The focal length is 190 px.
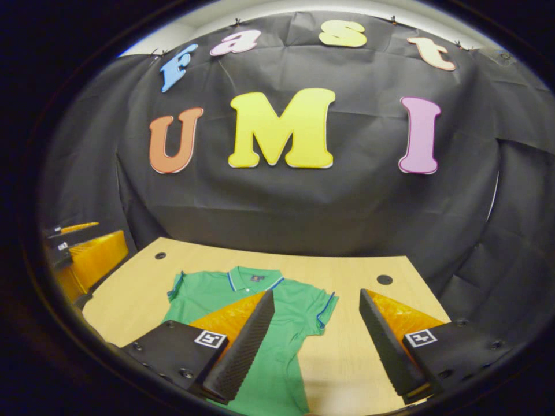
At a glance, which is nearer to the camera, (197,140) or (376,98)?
(376,98)

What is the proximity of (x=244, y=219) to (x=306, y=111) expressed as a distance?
0.469 m

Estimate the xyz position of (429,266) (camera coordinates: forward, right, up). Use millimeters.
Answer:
(561, 634, -286)

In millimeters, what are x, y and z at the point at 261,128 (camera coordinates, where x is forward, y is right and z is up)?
(560, -65, 293)

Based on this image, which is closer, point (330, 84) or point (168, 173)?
point (330, 84)

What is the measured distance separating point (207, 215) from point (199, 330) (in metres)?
0.662

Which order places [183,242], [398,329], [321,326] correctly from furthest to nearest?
1. [183,242]
2. [321,326]
3. [398,329]

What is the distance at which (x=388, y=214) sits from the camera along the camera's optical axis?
547mm

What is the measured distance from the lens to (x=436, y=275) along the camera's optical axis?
22.18 inches

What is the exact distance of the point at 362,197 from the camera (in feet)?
1.798

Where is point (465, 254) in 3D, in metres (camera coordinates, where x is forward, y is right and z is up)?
(0.488, 0.838, -0.242)

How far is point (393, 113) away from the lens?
1.433ft

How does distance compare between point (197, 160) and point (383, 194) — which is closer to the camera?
point (383, 194)

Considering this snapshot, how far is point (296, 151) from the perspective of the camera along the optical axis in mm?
555

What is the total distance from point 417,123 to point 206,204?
812mm

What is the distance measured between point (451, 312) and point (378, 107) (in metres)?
1.136

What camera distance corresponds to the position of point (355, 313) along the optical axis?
36.5 centimetres

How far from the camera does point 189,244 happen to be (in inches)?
29.91

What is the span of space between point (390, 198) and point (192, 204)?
728mm

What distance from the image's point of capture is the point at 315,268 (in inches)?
23.07

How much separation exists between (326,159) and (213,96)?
52.6cm

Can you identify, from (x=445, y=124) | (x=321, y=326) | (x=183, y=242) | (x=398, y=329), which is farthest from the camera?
(x=183, y=242)

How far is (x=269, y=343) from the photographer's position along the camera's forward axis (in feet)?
0.974
